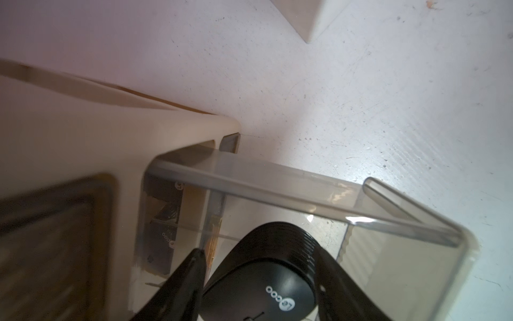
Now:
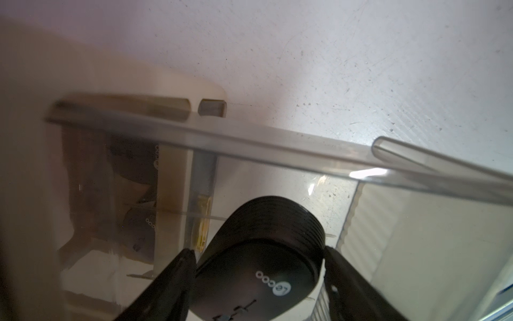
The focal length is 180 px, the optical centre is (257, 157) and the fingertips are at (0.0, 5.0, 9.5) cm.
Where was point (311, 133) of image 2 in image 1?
[311, 169]
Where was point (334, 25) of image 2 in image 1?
[333, 75]
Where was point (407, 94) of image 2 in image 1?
[398, 135]
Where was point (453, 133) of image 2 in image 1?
[441, 172]
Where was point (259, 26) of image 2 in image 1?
[269, 73]
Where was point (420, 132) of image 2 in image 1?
[411, 169]
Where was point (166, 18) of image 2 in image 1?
[192, 63]
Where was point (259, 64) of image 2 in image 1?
[268, 103]
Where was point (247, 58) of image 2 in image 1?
[258, 98]
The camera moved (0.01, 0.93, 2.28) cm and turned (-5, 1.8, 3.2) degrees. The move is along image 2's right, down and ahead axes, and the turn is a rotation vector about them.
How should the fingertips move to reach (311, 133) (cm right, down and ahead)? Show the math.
Match in image 1: (311, 169)
Lens distortion: small, but non-square pixels can throw off triangulation
Estimated depth ≈ 18.5 cm
Right of the camera ≈ 5.7 cm
Down from the camera ≈ -2.3 cm
From the fingertips = (right, down, depth) − fingertips = (5.7, -2.3, 18.5) − (0.0, 5.0, 9.5) = (5.7, -7.3, 9.0) cm
Between the fingers? no
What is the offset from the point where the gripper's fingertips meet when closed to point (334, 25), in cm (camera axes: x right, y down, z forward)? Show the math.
Match in image 1: (333, 75)
Lens distortion: small
With the camera's turn undone = (333, 75) rotated by (5, -1.8, -3.2) degrees = (324, 52)
Parallax in y = 52 − 25 = 27 px
Pixels from centre = 52 − 157 = -105 px
Depth = (focal length × move down − pixels from centre × move ahead) / parallax = (180 × 0.93 − (-105) × 2.28) / 27 = (167.4 − (-239.4)) / 27 = 406.8 / 27 = 15.1 cm
Right of the camera ≈ 6.5 cm
Down from the camera ≈ -10.4 cm
From the fingertips = (right, down, depth) − fingertips = (6.5, -10.4, 15.1) − (0.0, 5.0, 9.5) = (6.5, -15.4, 5.6) cm
Between the fingers? no
